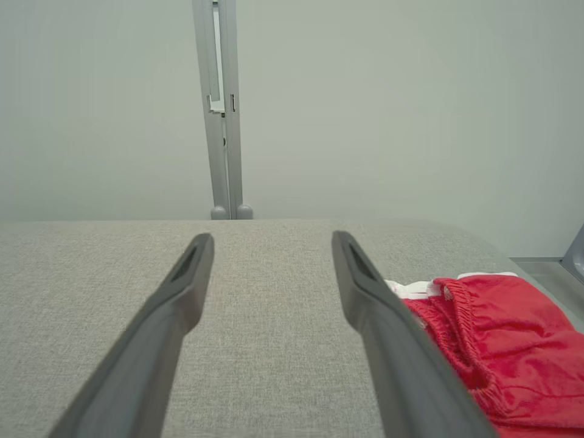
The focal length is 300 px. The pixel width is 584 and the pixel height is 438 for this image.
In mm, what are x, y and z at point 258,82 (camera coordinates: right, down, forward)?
(-70, -287, 622)

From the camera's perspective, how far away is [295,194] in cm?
75.8

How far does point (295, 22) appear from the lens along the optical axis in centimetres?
57.7

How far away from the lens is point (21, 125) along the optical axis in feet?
1.950

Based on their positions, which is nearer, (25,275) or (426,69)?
(25,275)

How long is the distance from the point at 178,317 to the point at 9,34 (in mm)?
787

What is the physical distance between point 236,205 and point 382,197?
0.372 metres

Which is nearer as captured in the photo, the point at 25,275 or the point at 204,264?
the point at 204,264

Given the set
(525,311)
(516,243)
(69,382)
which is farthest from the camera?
(516,243)

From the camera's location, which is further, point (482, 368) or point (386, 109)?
point (386, 109)

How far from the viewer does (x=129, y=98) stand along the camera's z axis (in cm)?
59.9

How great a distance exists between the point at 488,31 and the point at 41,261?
86.5 centimetres

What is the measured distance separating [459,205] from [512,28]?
401mm

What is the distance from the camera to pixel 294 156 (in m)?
0.708

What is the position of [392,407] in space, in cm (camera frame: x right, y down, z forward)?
(2.1, 3.9, 6.3)

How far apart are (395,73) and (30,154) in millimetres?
839

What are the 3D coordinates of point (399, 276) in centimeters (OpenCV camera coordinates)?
(12.1, 6.5, 35.0)

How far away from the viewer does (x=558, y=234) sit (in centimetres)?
89.1

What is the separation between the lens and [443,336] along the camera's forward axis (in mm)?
245

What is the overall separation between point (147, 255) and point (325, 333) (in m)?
0.226

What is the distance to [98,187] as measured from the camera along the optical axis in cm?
68.4

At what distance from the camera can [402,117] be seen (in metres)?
0.688

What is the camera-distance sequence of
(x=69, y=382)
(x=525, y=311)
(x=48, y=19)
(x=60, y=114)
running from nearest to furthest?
(x=69, y=382), (x=525, y=311), (x=48, y=19), (x=60, y=114)
